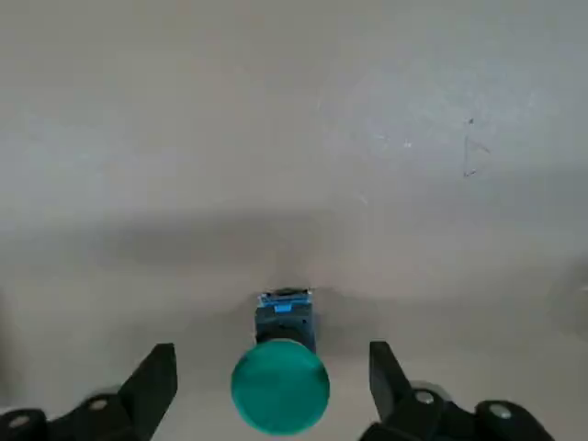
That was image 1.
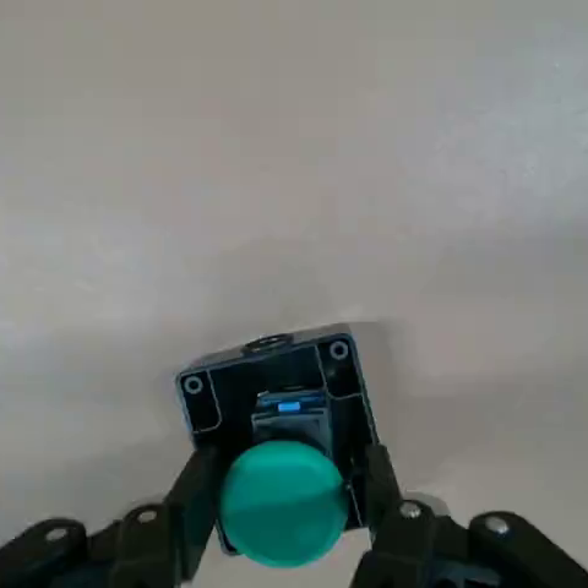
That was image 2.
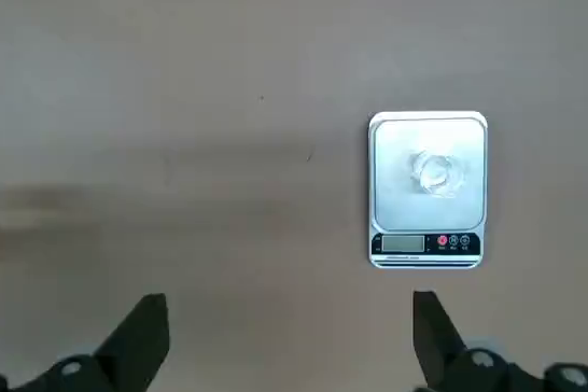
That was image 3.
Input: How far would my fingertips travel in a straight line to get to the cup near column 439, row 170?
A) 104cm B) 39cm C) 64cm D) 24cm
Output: B
